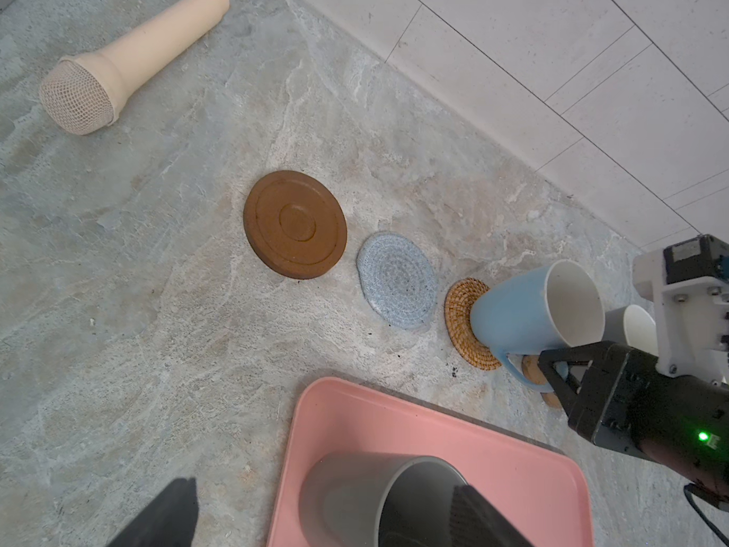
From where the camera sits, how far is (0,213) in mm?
231

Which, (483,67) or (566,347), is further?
(483,67)

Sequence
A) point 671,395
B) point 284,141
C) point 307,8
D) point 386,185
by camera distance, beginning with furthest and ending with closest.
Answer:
point 307,8
point 386,185
point 284,141
point 671,395

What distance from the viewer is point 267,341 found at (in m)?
0.303

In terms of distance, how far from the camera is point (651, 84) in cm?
55.4

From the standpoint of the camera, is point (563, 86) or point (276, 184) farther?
point (563, 86)

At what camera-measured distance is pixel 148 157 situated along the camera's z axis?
0.987 feet

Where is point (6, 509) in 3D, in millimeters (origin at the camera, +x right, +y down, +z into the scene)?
(-214, 131, 185)

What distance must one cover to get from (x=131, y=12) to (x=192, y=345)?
1.051 feet

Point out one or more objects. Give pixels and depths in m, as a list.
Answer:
- light blue cup [527, 311]: 0.359 m
- tan rattan coaster [459, 317]: 0.431 m

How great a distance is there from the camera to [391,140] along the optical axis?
481mm

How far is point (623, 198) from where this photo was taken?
713 mm

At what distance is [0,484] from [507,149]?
0.695 meters

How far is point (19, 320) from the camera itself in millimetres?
217

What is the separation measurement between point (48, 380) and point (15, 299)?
0.191 ft

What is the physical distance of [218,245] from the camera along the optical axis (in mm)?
308

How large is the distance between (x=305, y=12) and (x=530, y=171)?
1.383ft

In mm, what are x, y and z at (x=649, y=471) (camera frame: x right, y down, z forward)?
(385, 254, 521)
